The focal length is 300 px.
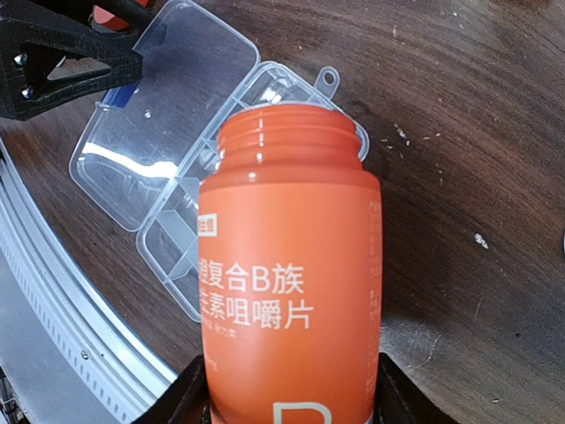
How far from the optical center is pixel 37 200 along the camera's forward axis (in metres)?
0.24

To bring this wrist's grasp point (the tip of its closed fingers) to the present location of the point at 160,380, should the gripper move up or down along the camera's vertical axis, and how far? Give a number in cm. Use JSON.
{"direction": "down", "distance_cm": 7.4}

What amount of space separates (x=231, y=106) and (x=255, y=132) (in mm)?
92

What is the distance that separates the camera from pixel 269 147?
0.07 meters

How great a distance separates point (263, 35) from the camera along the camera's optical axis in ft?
0.48

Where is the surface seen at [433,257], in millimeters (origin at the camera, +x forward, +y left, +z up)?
(125, -67, -22)

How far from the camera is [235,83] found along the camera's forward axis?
0.15m

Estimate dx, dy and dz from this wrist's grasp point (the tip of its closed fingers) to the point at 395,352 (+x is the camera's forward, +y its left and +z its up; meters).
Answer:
(0.040, -0.053, -0.017)

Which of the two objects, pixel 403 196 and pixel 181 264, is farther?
pixel 181 264

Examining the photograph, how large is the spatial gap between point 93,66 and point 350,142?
0.800 feet

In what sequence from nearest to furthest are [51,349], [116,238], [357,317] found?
[357,317], [116,238], [51,349]

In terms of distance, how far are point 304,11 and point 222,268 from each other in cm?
14.3

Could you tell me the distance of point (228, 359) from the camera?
6.2cm

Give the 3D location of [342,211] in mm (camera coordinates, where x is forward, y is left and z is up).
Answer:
(63, -12, 0)

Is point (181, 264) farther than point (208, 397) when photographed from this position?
Yes

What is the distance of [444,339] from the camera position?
124mm

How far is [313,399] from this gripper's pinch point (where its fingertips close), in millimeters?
37

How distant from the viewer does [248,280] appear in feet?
0.20

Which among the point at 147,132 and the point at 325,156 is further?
the point at 147,132

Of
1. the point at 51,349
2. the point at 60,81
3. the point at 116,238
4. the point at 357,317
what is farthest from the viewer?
the point at 51,349

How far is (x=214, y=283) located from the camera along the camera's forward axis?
0.07m

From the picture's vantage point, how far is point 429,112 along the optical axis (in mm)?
122

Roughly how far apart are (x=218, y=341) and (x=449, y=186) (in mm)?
113

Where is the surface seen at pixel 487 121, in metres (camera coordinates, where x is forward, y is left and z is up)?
(0.112, -0.092, 0.041)

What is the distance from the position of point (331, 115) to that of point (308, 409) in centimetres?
7.2

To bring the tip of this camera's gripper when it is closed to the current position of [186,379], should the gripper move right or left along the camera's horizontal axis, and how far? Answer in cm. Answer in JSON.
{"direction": "left", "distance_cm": 2.9}

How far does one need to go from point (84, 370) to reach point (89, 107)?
0.25m
